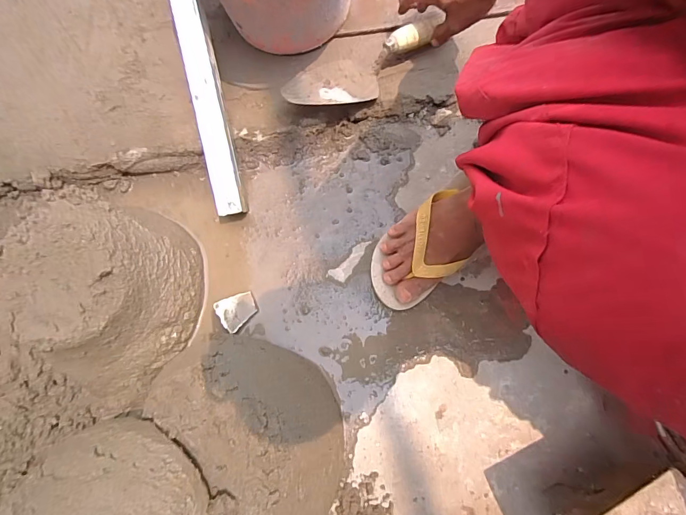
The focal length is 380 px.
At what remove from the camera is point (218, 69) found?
535mm

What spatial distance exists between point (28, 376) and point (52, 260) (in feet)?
0.520

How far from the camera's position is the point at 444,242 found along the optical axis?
0.481m

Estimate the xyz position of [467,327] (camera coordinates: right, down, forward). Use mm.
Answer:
(166, 94, 507)

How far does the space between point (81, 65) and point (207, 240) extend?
1.052 ft

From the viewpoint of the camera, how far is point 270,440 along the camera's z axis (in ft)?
1.179

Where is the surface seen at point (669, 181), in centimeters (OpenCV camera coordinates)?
(10.5, -2.4, 12.2)

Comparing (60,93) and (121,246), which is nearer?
(121,246)

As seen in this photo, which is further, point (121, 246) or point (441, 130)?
point (441, 130)

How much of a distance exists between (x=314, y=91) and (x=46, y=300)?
0.418 m

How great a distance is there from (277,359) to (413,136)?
0.383 metres

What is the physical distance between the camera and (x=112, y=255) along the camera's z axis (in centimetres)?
42.6

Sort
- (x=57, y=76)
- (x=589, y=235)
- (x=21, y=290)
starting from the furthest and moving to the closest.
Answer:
(x=57, y=76), (x=21, y=290), (x=589, y=235)

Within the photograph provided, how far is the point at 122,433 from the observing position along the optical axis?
36.1 cm

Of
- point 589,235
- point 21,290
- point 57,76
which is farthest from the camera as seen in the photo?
point 57,76

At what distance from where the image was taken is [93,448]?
0.351 m

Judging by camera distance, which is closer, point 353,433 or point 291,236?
point 353,433

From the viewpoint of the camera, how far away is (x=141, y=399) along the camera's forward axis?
47.7cm

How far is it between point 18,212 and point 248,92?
38.5 cm

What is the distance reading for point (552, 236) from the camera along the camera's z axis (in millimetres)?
159

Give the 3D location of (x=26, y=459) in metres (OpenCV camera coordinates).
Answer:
(-0.368, 0.235, 0.441)

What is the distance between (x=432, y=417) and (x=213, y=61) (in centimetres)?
55.9

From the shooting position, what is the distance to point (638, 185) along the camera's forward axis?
129 millimetres
